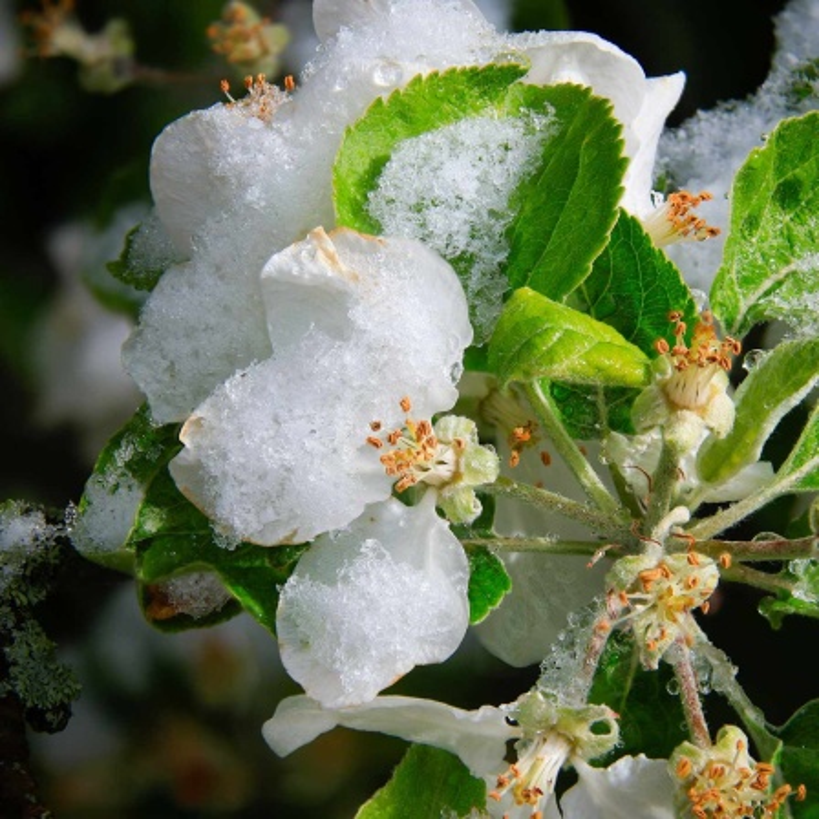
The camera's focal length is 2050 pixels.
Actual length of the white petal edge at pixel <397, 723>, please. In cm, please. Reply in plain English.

close to 2.0 centimeters

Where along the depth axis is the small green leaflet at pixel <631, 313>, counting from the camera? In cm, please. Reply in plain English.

It's about 17.7 centimeters away.

